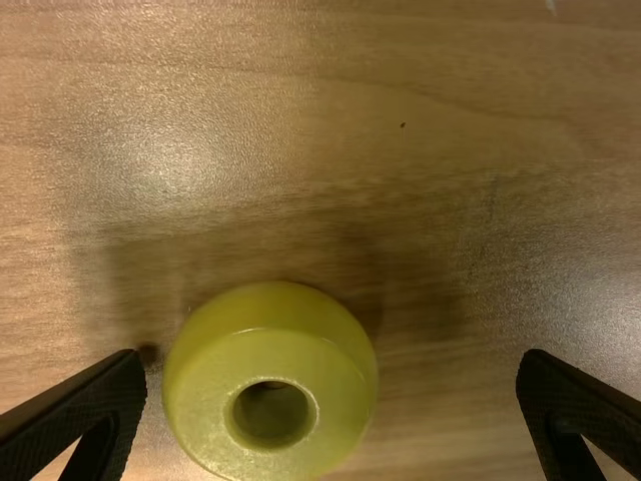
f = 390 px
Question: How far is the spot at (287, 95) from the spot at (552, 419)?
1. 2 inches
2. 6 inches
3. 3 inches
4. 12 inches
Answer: 3. 3 inches

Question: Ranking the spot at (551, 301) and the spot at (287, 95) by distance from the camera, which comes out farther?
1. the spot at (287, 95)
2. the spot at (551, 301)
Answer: 2. the spot at (551, 301)

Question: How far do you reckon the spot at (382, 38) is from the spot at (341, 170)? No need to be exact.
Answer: 1 inch.

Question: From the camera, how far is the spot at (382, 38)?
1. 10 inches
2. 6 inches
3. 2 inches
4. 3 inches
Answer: 4. 3 inches

